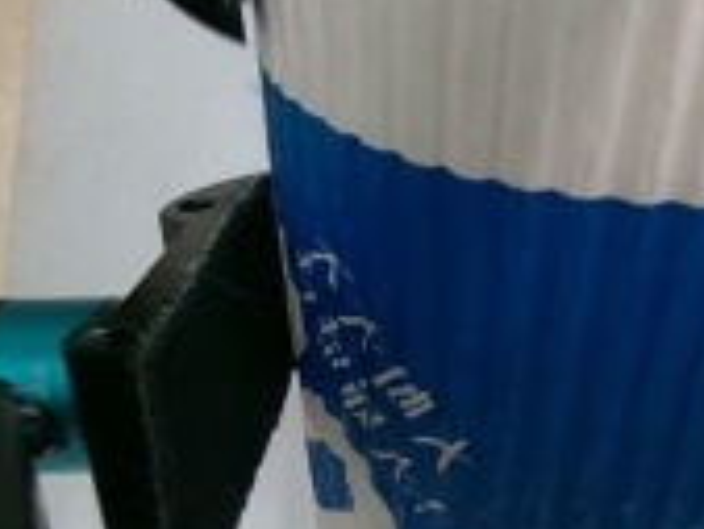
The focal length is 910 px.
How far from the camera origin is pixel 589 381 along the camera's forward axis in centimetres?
7.5

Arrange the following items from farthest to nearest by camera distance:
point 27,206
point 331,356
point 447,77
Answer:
point 27,206
point 331,356
point 447,77

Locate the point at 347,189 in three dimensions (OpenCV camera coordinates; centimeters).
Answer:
(0.0, -0.6, 7.6)

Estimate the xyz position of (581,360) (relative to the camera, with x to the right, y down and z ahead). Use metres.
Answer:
(0.019, 0.008, 0.073)

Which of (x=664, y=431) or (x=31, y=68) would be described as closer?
(x=664, y=431)

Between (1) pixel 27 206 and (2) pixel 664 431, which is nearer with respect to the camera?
(2) pixel 664 431

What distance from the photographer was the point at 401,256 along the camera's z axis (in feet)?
0.24

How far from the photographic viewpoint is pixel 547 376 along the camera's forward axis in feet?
0.25

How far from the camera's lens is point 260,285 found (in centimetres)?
9.6

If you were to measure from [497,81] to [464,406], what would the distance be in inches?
1.20

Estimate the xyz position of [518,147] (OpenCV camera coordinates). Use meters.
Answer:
(0.012, -0.008, 0.065)

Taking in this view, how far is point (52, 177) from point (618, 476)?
0.476 feet

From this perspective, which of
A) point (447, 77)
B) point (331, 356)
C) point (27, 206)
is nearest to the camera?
point (447, 77)

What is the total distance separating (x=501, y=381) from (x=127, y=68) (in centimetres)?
14.4

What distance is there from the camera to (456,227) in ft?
0.23

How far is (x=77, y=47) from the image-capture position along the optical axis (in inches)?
7.81

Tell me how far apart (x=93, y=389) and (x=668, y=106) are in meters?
0.05

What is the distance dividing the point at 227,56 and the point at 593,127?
0.486 feet

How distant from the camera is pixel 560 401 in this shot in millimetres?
76

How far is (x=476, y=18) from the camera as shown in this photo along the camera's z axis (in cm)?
6.1

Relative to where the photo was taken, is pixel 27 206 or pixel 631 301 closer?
pixel 631 301

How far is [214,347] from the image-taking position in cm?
8.5
